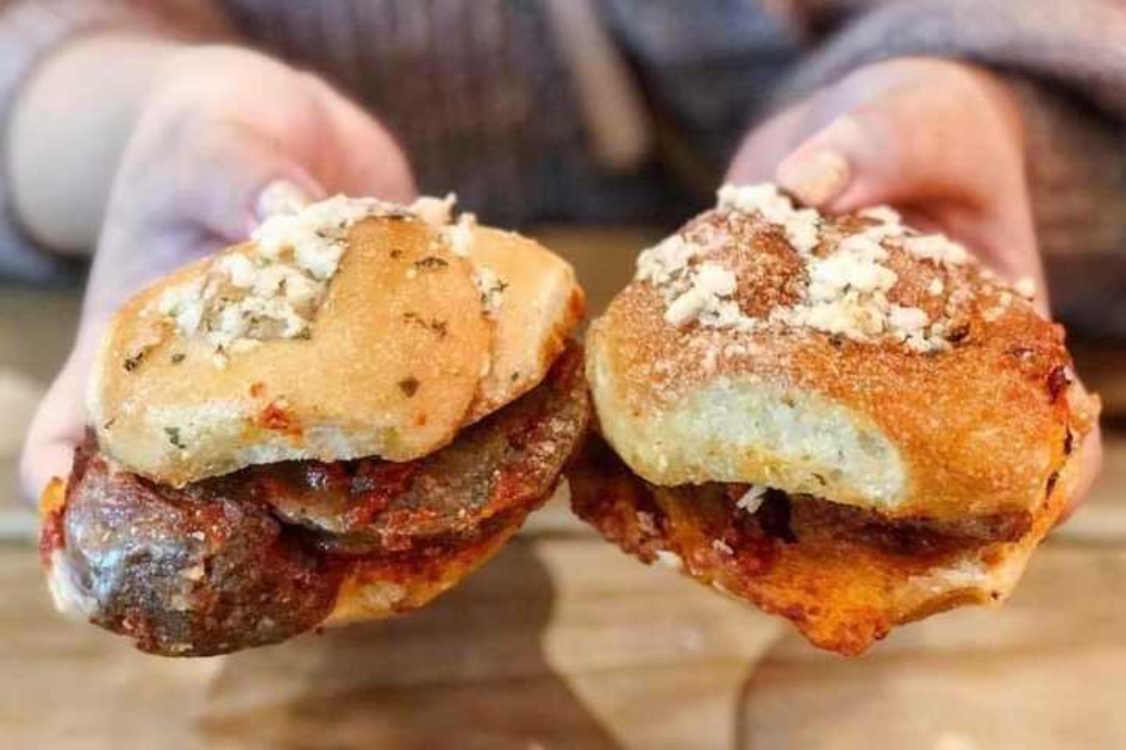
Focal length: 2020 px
What would you say the width of the sesame-free bread roll located at (828, 419) is? 87 mm.
How far do you reckon the sesame-free bread roll located at (828, 419) is from the sandwich located at (318, 425)? 85 mm.
If you measured the sandwich located at (318, 425) with a tape, what would you get along its longest side? 106 mm.
